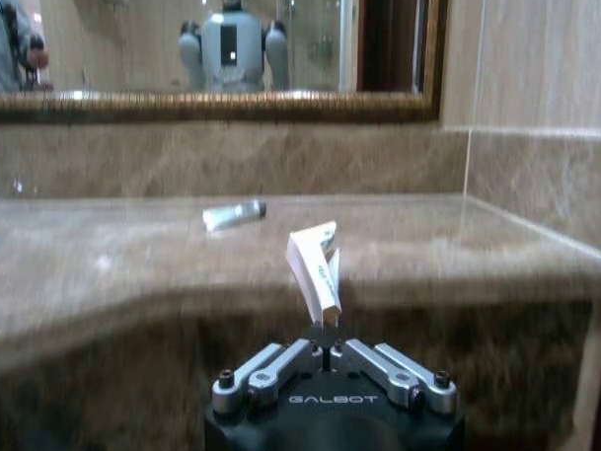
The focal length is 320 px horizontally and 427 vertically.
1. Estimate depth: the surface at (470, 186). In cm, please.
75.3 cm
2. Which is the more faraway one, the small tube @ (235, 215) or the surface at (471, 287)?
the small tube @ (235, 215)
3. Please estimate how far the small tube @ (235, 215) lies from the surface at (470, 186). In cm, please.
54.9 cm
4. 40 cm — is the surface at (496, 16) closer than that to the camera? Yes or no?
no
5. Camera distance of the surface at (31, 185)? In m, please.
0.734 m
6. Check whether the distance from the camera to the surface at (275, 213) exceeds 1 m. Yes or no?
no
